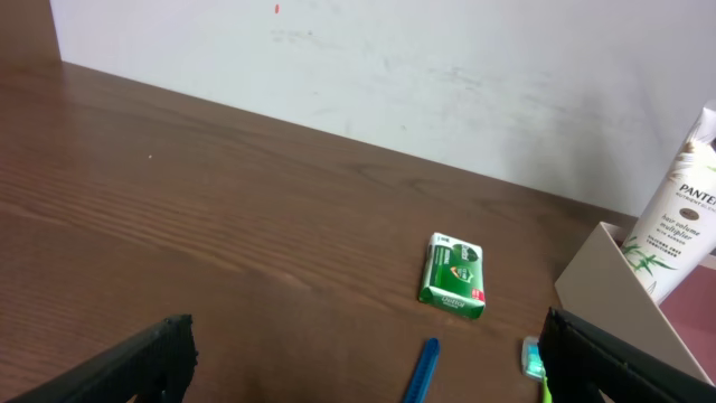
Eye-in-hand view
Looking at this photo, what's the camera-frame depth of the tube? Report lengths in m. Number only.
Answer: 0.296
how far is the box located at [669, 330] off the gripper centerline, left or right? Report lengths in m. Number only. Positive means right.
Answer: +0.213
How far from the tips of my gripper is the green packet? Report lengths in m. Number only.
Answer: 0.252
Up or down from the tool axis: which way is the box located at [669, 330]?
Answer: down
